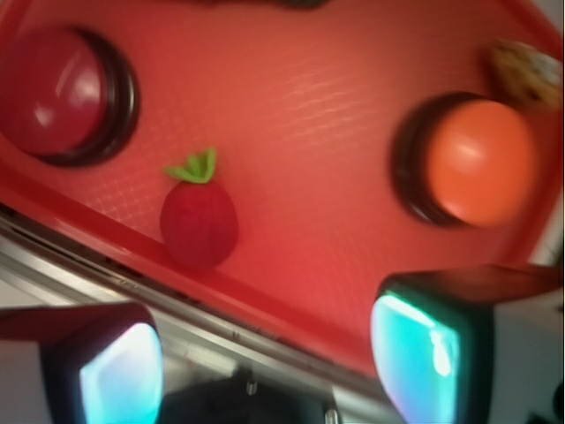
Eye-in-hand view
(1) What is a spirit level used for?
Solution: A spirit level is used to check whether a surface is perfectly horizontal or vertical.
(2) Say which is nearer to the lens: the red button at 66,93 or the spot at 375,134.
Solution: The red button at 66,93, I think.
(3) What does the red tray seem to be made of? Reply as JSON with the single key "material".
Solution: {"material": "plastic"}
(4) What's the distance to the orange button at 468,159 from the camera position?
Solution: Maybe 6.1 in.
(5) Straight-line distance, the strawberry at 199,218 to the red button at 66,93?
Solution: Approximately 3.7 in.
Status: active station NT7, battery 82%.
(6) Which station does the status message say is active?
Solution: The active station is NT7.
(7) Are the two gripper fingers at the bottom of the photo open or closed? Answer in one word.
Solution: Open
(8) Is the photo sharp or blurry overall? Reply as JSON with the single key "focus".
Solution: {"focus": "blurry"}
